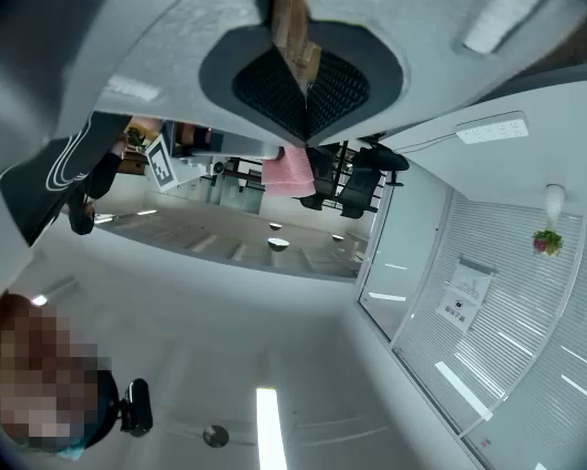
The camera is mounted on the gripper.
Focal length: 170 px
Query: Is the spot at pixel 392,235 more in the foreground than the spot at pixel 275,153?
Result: No.
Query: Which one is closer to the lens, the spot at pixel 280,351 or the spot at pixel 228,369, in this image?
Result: spot at pixel 228,369
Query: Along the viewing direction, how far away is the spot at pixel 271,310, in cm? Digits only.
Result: 240
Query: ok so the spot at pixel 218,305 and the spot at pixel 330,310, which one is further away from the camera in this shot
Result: spot at pixel 330,310
